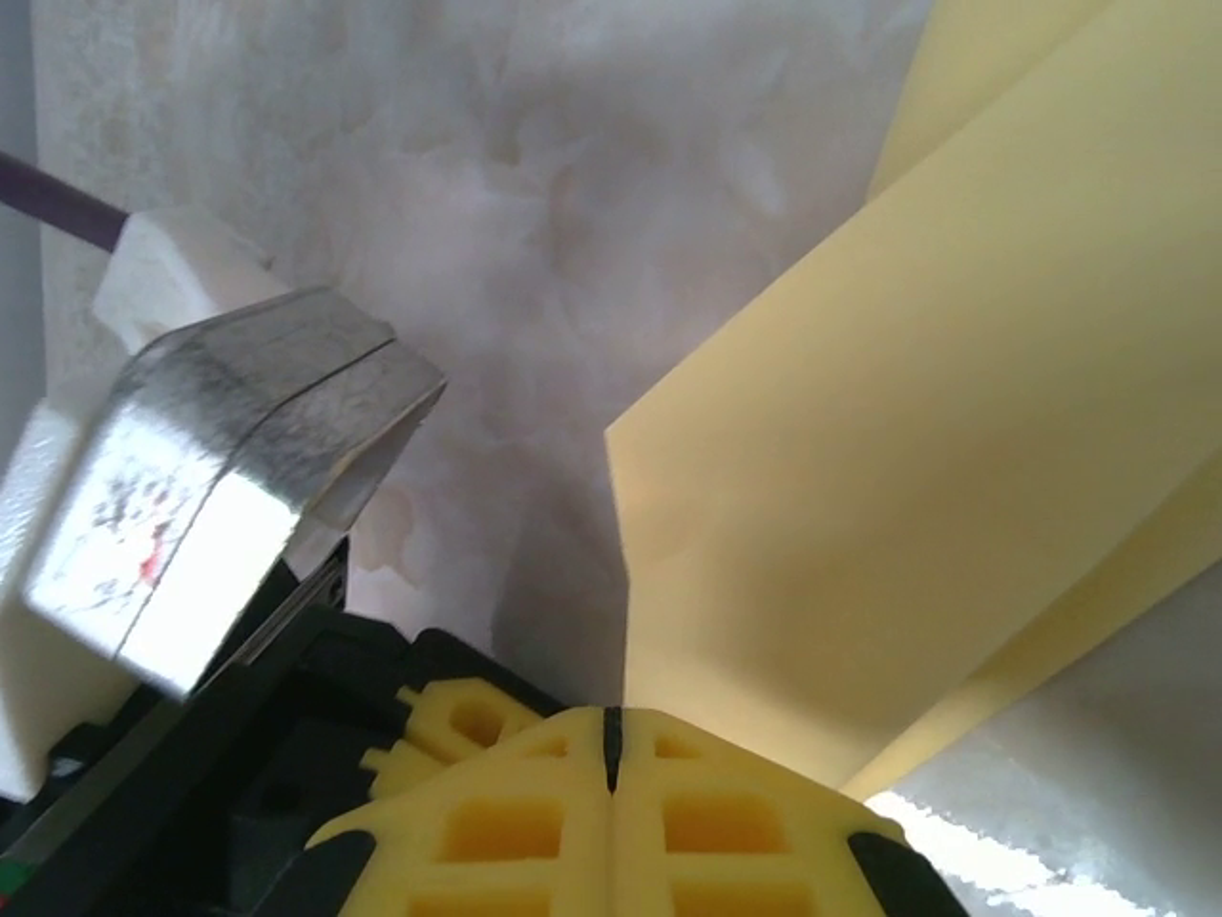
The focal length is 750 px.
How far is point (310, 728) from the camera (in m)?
0.122
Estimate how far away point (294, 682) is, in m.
0.126
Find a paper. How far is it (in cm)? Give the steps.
Pixel: (951, 409)
Edge pixels: (827, 242), (1098, 560)
Size in pixels = √((1098 - 827)² + (560 - 242)²) = 418 px
Actual size ≈ 5.3 cm
Depth = focal length × actual size / size in pixels = 750 × 5.3 / 418 = 9.5 cm
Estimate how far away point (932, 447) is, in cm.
9.6
